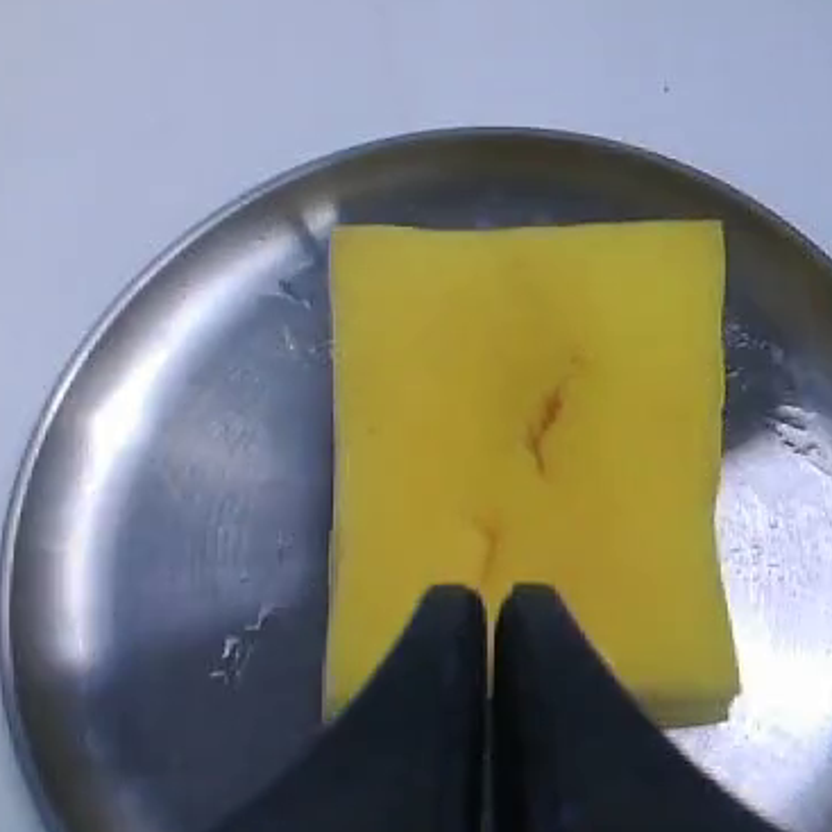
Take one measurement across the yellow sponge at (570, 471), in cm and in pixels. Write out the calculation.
Actual size: about 8.9 cm
Edges: (334, 467), (719, 474)
Size in pixels = sqrt((719 - 334)^2 + (474 - 467)^2) = 385 px
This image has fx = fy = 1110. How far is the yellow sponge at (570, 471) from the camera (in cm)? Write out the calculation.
Depth = focal length * actual size / size in pixels = 1110 * 8.9 / 385 = 25.7 cm
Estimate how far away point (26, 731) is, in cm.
29.4
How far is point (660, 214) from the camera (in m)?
0.338
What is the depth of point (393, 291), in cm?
27.2
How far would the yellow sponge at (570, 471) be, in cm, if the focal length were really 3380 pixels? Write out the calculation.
Depth = focal length * actual size / size in pixels = 3380 * 8.9 / 385 = 78.1 cm
